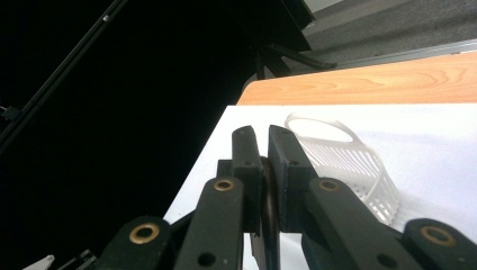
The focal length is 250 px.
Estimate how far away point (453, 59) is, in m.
0.341
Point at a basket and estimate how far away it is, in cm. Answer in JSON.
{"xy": [347, 161], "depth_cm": 29.2}
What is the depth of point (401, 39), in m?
1.218
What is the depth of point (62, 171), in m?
0.987
